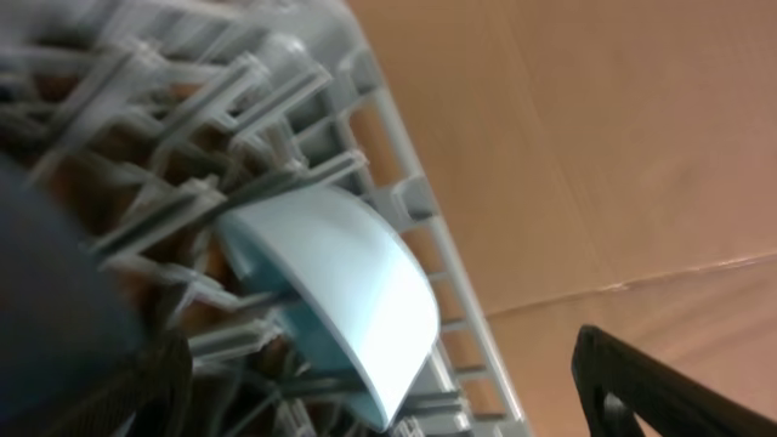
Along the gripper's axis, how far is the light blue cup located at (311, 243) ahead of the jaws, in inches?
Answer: Approx. 2.6 in
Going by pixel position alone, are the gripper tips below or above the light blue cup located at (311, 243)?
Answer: Below
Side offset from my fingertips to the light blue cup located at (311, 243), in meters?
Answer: Left 0.030 m
